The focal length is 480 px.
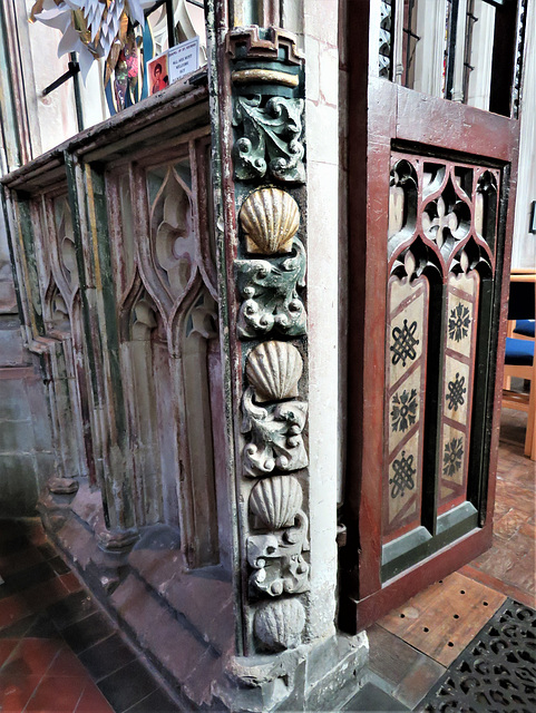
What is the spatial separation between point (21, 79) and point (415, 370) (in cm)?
220

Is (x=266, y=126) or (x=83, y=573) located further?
(x=83, y=573)

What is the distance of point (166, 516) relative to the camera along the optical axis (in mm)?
1770

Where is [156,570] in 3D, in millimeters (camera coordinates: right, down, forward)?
(-373, 717, 1588)

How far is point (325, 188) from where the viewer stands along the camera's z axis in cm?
100

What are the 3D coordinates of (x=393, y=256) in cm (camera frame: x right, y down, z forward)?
(35, -28, 133)

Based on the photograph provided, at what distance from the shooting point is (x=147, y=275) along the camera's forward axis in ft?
4.76

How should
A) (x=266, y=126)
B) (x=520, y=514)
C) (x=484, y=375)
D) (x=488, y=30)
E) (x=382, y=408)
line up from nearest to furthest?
1. (x=266, y=126)
2. (x=382, y=408)
3. (x=484, y=375)
4. (x=520, y=514)
5. (x=488, y=30)

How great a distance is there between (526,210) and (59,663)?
621 cm

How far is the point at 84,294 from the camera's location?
1.59m

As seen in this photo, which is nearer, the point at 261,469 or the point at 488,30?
the point at 261,469

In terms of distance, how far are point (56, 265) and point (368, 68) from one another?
150 cm

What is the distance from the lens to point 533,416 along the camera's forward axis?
259cm

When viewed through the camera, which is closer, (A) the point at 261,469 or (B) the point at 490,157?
(A) the point at 261,469

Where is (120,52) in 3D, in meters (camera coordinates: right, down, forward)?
(-0.48, -1.00, 1.56)

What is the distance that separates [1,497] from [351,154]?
7.49ft

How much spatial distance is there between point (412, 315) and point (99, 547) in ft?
4.59

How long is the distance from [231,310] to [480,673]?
3.99ft

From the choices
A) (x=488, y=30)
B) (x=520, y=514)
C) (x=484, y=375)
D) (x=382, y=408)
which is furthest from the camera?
(x=488, y=30)

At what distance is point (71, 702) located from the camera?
131 centimetres

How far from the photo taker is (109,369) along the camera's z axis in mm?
1629

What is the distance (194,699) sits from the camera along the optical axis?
122cm

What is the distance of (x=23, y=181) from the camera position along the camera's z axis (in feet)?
6.31
